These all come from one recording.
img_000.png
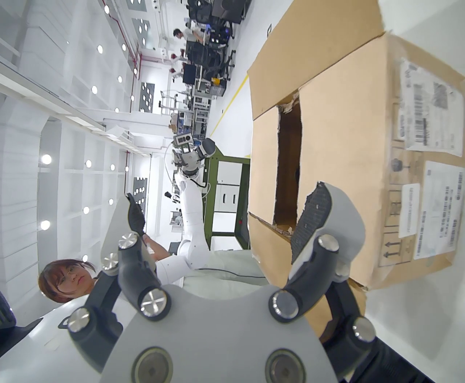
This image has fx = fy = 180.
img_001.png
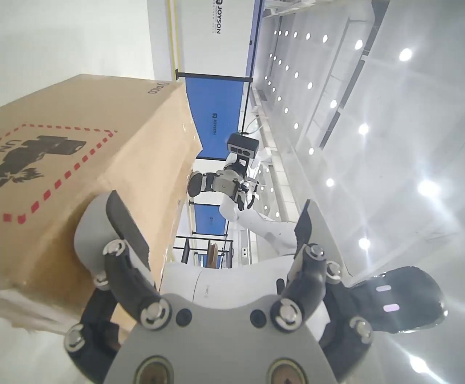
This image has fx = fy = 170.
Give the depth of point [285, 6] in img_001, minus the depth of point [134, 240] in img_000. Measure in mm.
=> 4307
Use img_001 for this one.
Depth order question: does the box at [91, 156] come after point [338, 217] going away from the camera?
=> nope
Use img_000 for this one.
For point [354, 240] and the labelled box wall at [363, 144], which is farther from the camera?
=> labelled box wall at [363, 144]
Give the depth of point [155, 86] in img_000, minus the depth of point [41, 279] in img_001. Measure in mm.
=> 6435
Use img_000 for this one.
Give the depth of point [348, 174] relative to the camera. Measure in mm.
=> 175
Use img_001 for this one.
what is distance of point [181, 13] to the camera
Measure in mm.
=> 2010
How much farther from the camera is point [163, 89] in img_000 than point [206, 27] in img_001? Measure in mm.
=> 4347
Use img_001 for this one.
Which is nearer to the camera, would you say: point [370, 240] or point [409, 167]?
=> point [409, 167]
